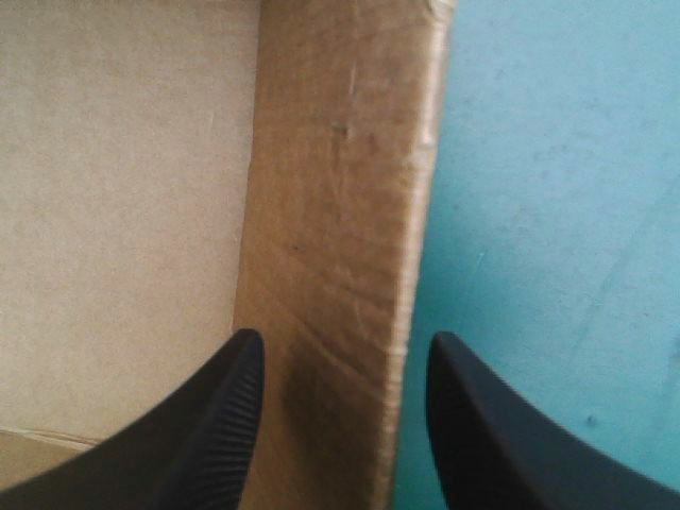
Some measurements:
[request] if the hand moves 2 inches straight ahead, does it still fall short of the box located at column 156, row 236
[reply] yes
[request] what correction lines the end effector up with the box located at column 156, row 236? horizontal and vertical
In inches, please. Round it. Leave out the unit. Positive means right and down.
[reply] (-3, +0)
